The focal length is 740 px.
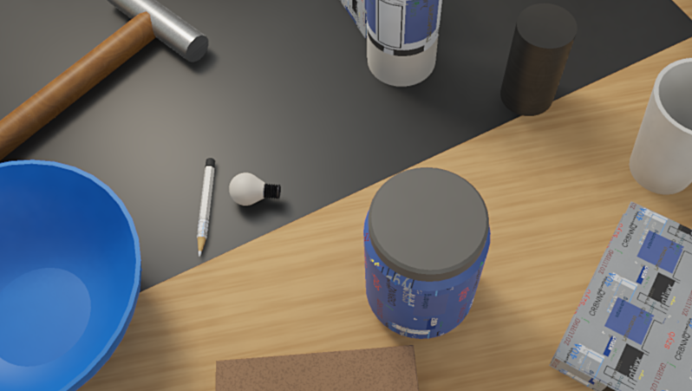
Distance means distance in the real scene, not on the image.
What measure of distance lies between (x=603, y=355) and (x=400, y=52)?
27.7cm

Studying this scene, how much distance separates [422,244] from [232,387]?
0.552ft

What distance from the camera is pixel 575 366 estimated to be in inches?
19.40

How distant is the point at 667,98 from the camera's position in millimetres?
550

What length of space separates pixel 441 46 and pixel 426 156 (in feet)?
0.384

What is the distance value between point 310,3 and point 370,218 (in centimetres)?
31.3

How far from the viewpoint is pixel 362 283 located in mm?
549

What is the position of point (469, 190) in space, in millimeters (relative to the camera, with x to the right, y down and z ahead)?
(76, -3, 452)

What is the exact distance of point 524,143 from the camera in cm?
60.4

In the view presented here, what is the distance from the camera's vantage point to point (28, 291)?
55.2 cm

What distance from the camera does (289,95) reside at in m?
0.636

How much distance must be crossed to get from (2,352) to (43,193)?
11.8 cm

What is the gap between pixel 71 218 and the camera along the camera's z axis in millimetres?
555

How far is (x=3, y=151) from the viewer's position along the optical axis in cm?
60.2

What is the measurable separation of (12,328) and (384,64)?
0.354 meters

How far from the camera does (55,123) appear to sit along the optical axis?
2.072ft

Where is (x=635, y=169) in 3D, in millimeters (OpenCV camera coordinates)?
(226, -20, 576)

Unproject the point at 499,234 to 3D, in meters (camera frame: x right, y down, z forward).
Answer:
(0.117, 0.030, 0.565)
